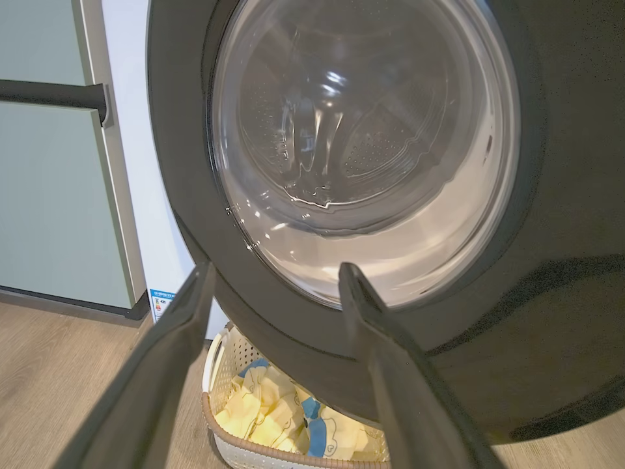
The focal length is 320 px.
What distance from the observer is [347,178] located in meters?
0.453

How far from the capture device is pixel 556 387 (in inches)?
7.18

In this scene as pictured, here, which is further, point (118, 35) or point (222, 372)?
point (222, 372)

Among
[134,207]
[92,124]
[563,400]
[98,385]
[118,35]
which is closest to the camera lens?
[563,400]

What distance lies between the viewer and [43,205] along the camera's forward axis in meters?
0.469

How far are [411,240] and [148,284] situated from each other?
45.6cm

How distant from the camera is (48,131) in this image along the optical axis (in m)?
0.400

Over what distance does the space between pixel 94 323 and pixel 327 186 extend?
0.608 meters

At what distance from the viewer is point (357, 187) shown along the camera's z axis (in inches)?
18.10

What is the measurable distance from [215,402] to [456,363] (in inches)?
14.68

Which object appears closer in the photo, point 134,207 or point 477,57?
point 477,57

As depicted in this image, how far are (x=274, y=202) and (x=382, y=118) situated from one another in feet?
0.603

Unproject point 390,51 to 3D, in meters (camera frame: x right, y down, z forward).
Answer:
(0.087, -0.206, 0.363)

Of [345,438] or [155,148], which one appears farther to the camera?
[345,438]

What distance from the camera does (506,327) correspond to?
19.9 cm

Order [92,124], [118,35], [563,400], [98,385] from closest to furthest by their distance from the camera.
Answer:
1. [563,400]
2. [118,35]
3. [92,124]
4. [98,385]

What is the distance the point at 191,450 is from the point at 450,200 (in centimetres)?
54.4

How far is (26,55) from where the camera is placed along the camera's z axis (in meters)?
0.343

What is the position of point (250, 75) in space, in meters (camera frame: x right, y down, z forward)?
(-0.075, -0.193, 0.376)

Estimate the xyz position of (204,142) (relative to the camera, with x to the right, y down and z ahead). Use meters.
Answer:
(-0.133, -0.112, 0.379)

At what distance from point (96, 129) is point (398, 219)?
443 millimetres

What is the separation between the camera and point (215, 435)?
1.324 feet

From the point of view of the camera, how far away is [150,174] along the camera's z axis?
42.8 centimetres
